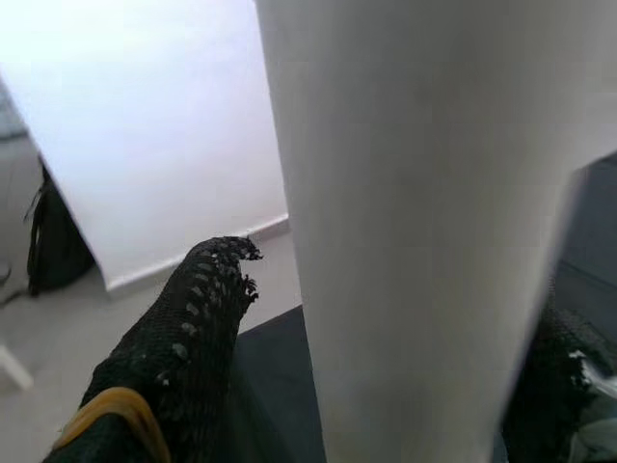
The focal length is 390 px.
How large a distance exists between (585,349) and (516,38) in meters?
0.049

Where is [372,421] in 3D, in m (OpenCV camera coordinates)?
(0.011, 0.033, 0.065)

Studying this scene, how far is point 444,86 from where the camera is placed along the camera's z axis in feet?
0.121

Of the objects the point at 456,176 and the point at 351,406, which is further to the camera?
the point at 351,406

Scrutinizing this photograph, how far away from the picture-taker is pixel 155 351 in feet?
0.198

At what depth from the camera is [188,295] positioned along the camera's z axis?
0.233 ft

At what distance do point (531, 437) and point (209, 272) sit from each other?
67 mm

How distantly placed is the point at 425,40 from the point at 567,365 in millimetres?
57

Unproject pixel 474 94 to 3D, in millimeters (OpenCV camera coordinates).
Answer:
(16, -13, 37)

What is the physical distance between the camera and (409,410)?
0.061m

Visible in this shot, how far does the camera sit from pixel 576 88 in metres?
0.041

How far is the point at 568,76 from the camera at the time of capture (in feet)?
0.129

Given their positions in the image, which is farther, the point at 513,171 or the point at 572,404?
the point at 572,404

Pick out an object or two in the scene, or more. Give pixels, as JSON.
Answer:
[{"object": "leg", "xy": [424, 213]}]

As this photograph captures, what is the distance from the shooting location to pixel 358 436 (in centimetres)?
7.0

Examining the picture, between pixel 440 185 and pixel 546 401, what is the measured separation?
0.049 metres

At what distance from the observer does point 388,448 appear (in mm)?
67
